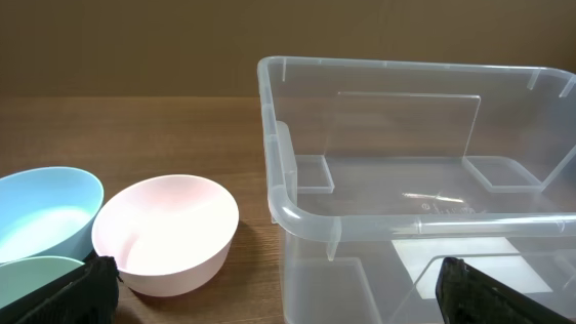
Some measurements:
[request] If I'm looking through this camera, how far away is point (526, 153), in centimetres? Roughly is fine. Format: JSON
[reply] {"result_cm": 46}
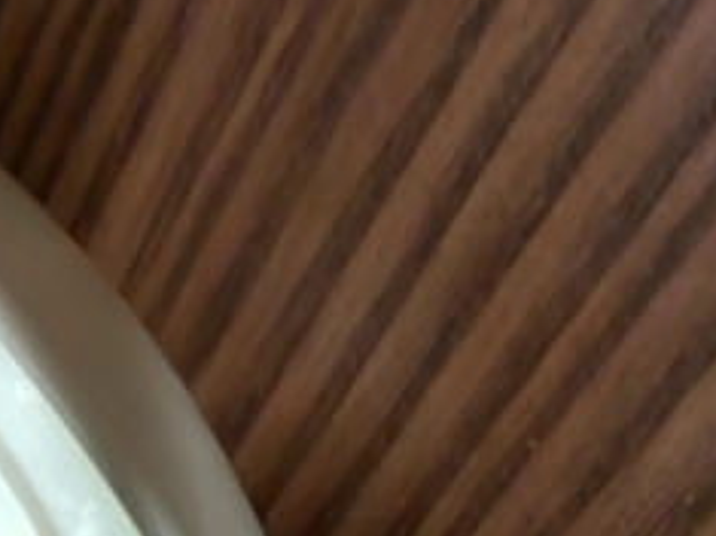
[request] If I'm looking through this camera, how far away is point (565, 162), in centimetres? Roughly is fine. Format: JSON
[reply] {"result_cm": 10}
